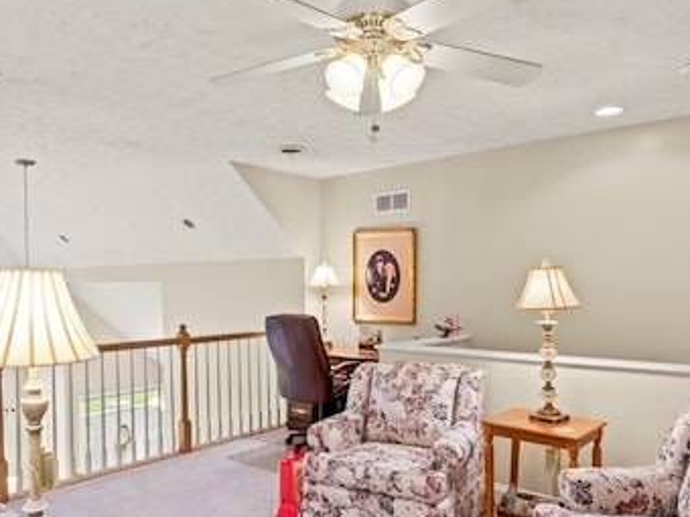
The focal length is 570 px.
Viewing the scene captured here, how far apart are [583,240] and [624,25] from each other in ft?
6.49

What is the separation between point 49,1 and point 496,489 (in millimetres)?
3497

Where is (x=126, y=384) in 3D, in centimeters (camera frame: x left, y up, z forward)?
(309, -179, 797)

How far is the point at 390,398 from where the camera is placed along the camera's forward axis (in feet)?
11.3

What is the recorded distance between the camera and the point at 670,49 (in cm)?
260

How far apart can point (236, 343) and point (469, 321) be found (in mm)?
2348

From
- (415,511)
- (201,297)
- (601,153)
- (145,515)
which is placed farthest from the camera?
(201,297)

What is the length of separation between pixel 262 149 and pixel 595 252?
8.23 ft

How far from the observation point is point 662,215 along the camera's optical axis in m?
3.74

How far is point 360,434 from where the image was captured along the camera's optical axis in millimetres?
3399

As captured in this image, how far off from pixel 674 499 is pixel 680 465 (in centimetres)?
15

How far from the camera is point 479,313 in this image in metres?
4.54

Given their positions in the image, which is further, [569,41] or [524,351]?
[524,351]

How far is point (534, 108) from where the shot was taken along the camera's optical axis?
11.3 ft

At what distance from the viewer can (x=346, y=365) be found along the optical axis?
4.83 metres

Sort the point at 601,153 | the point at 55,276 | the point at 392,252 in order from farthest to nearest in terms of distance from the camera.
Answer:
the point at 392,252
the point at 601,153
the point at 55,276

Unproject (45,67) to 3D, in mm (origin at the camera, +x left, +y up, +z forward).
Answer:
(1410, 892, 2685)

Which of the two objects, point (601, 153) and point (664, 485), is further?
point (601, 153)

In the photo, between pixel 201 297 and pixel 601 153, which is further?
pixel 201 297

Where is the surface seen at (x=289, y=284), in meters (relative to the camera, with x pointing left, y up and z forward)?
(0.58, -0.28, 5.85)

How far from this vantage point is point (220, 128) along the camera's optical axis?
12.4 feet

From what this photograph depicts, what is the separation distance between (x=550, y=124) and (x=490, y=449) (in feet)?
6.93

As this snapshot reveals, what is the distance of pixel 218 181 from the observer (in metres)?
5.02
